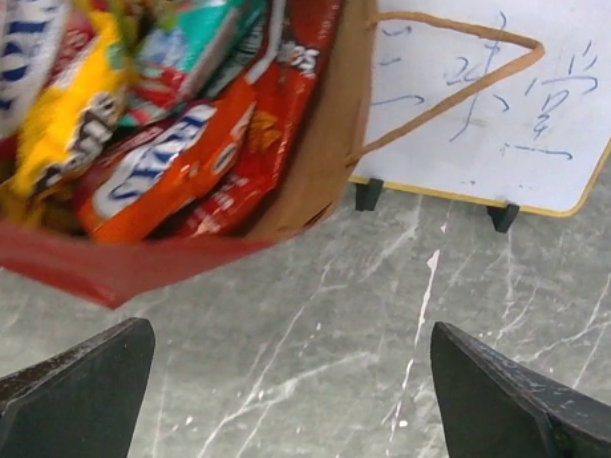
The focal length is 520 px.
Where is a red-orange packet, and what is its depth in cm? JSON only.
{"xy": [174, 161], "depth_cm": 29.6}
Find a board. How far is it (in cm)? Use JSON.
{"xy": [529, 144], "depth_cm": 49.2}
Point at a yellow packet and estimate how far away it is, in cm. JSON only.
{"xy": [75, 117], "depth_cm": 27.2}
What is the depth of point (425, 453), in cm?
51.4
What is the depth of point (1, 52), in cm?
25.9
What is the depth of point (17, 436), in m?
0.08
